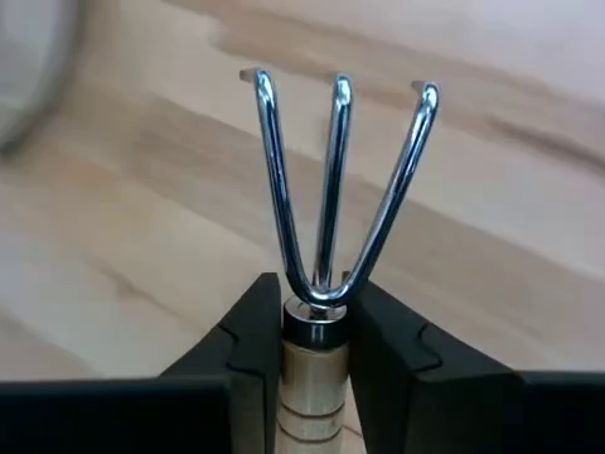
[request] How far from the camera would you say pixel column 517, row 233 is, in inches? Answer in JSON.
[reply] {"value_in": 6.2}
[request] Say the depth of pixel column 107, row 164. I need it in inches. Answer in JSON.
[reply] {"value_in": 7.6}
[request] For this photo, is pixel column 91, row 305 or pixel column 472, row 308 closer to the camera? Answer in JSON.
[reply] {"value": "pixel column 472, row 308"}
[request] Could you estimate how far pixel column 298, row 40 is from the camera, in inches? Answer in JSON.
[reply] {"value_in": 6.9}
[request] Am I right that pixel column 259, row 378 is closer to the camera than pixel column 369, row 290, or not? Answer in JSON.
[reply] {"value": true}
[request] If I drew a straight line from pixel column 472, row 308 to pixel column 91, row 305, how long would it be, in inches? Answer in JSON.
[reply] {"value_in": 6.7}
